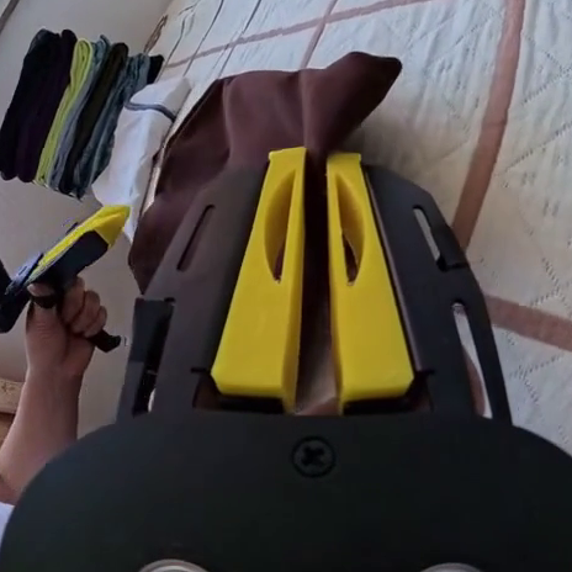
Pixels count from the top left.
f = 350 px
- Depth to the spot at pixel (390, 118), please. Answer in inches.
- around 7.3 inches
- Camera distance of the spot at pixel (139, 142) in inches?
- around 19.5 inches
- Along the viewing direction, how far away is the spot at pixel (149, 189) in inches?
- around 19.2 inches
- Camera distance of the spot at pixel (435, 3) in inches?
- around 6.7 inches
